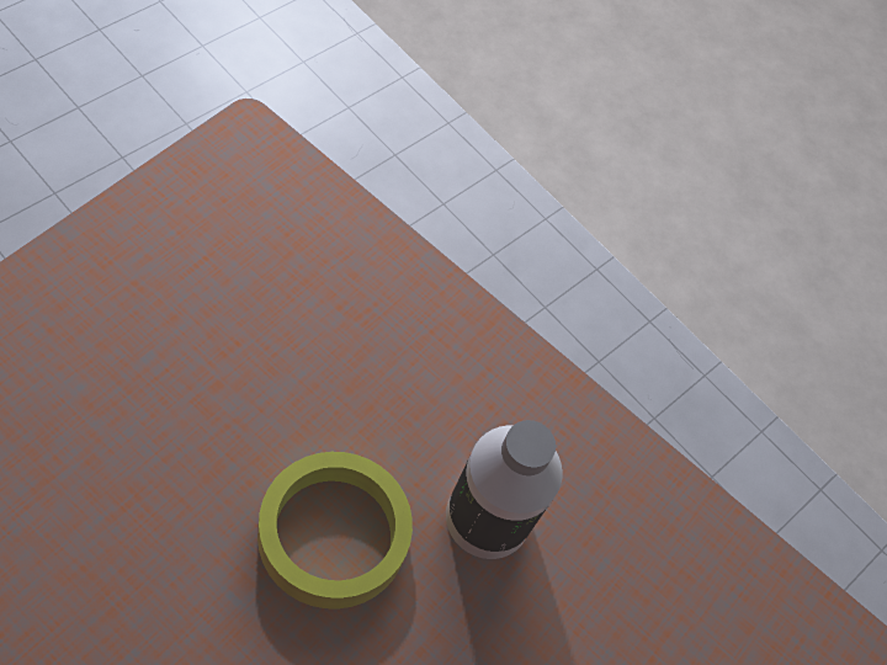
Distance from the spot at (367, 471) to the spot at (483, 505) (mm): 93 mm
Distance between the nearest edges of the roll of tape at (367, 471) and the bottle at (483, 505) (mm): 28 mm
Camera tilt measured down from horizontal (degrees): 59°
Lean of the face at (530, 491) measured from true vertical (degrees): 33°
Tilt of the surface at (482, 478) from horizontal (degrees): 57°
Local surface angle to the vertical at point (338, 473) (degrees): 1°
